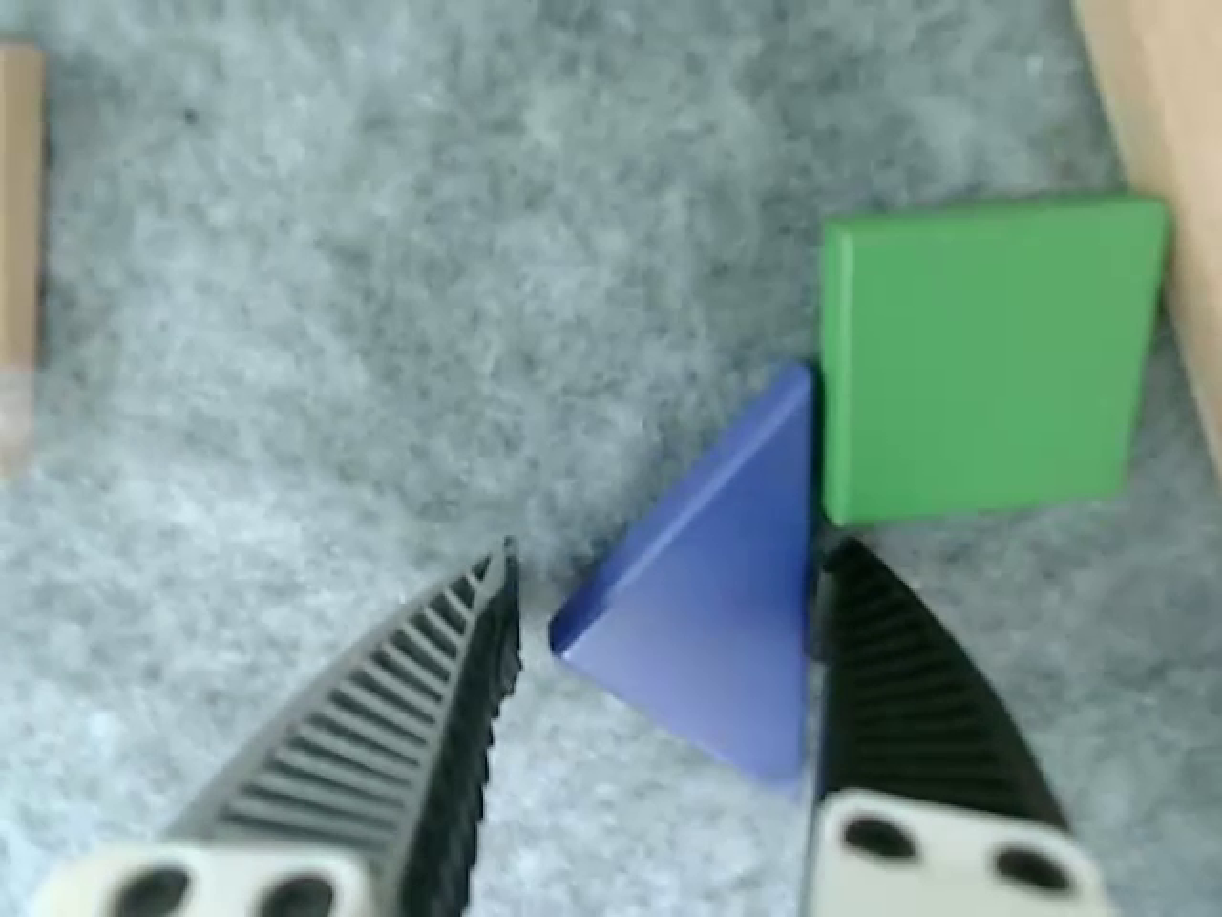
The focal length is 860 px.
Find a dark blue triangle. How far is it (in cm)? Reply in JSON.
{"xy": [716, 593], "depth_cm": 11.5}
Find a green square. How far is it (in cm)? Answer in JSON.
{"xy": [982, 356], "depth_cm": 10.1}
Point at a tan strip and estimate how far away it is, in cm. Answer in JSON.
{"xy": [18, 247], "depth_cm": 9.9}
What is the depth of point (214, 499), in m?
0.119
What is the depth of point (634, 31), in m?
0.096
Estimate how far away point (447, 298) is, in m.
0.108
